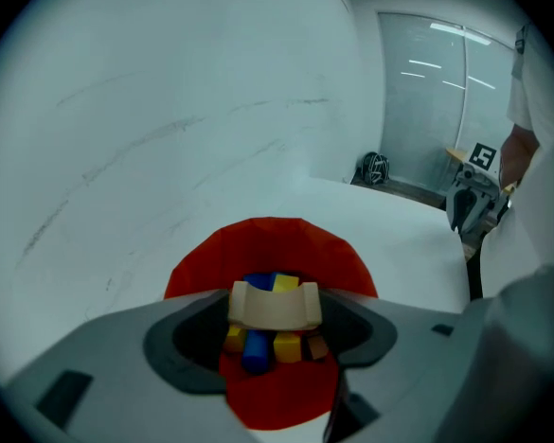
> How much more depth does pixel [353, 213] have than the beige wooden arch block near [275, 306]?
The additional distance from the camera to pixel [353, 213], beyond the beige wooden arch block near [275, 306], is 325 mm.
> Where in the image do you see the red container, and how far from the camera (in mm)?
[271, 249], 177 mm
